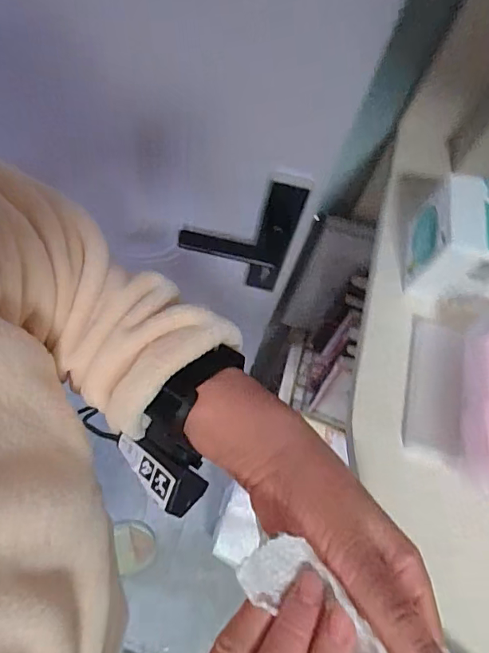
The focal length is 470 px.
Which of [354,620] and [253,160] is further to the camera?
[253,160]

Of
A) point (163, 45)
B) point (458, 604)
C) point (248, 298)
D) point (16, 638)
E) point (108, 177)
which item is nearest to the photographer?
point (16, 638)

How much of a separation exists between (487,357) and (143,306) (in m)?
0.27

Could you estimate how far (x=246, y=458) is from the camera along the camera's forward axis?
11.50 inches

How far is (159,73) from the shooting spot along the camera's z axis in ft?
1.18

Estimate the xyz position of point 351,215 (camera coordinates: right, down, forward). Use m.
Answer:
(0.151, -0.165, 0.672)

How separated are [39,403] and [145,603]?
1.16 meters

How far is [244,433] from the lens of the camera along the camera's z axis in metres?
0.29

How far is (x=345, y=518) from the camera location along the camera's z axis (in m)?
0.25

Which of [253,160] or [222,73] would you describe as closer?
[222,73]

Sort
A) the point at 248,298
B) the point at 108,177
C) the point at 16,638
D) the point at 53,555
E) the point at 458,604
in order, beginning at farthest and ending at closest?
the point at 248,298
the point at 108,177
the point at 458,604
the point at 53,555
the point at 16,638

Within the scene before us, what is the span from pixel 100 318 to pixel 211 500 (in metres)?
1.07

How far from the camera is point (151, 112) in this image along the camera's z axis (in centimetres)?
41.6

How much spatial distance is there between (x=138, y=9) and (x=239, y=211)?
1.082ft

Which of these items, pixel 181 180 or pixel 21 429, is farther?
pixel 181 180

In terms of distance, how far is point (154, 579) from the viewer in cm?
126.1

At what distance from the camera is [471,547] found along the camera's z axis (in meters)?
0.36

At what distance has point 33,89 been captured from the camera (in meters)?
0.36

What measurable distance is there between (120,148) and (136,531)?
1.11 meters

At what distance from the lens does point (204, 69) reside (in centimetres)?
36.3

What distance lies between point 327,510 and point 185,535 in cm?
115.0

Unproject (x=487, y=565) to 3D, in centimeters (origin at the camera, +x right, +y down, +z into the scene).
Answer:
(16.3, 15.9, 36.0)

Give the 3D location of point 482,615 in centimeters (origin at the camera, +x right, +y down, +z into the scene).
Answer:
(15.7, 19.0, 35.7)
